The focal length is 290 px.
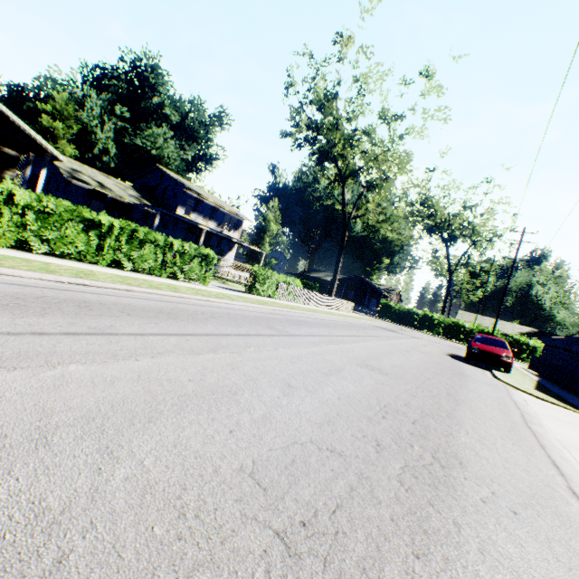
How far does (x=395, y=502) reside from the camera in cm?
210

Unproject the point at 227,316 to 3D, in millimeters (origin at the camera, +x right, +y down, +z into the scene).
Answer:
(-1712, 738, 8000)

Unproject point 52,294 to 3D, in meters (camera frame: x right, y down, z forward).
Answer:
(-4.17, 0.09, 5.10)

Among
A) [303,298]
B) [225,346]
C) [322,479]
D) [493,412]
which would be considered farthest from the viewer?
[303,298]

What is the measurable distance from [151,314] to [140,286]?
114 inches

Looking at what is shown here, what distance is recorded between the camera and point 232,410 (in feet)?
9.11

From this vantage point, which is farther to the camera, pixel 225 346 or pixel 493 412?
pixel 493 412

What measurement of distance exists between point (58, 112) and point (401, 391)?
150 ft

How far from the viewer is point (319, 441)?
104 inches

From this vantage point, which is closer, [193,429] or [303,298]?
[193,429]

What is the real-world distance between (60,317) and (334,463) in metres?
4.00

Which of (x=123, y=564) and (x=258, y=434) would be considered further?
(x=258, y=434)

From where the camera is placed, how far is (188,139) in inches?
1871

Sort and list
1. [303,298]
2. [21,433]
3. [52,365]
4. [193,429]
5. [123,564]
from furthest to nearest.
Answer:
1. [303,298]
2. [52,365]
3. [193,429]
4. [21,433]
5. [123,564]

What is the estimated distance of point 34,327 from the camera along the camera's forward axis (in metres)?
3.39

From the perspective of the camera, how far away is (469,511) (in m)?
2.24

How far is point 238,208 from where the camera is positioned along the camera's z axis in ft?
256

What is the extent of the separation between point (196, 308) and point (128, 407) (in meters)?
5.59

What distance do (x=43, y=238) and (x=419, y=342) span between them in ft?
64.8

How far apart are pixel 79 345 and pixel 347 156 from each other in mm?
26647

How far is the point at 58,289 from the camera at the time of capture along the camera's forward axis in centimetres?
561

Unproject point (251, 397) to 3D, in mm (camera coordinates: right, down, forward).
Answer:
(-412, 1187, 3178)

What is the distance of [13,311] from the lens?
3715 millimetres
